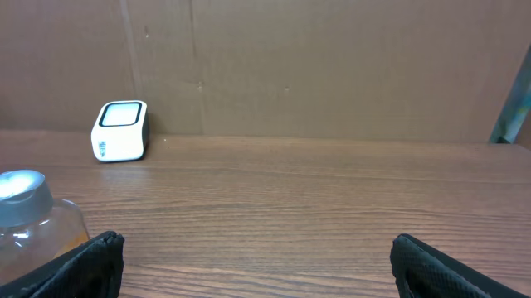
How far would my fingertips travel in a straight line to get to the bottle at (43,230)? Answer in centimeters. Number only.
16.6
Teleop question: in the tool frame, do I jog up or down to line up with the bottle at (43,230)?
down
